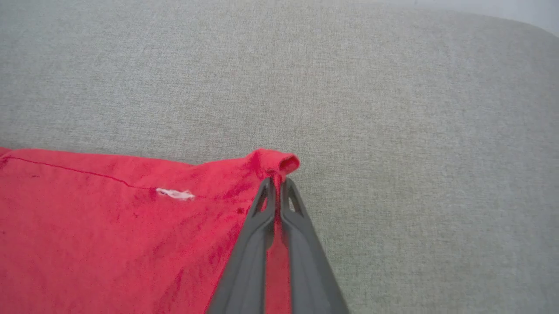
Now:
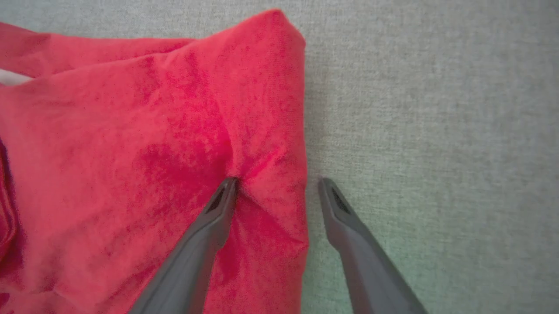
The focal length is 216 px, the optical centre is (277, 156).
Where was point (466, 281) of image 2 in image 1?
out of view
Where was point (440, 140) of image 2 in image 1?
out of view
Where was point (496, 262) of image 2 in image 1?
out of view
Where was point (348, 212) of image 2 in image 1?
on the gripper
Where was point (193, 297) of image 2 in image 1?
on the gripper
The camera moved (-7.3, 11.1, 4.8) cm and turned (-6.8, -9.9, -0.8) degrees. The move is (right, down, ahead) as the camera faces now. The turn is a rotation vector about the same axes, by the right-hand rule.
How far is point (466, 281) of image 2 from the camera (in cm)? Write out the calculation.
In image 1: out of view, so can't triangulate
Depth ~ 8.9 cm
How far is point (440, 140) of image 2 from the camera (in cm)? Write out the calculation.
In image 1: out of view, so can't triangulate
Depth ~ 9.4 cm
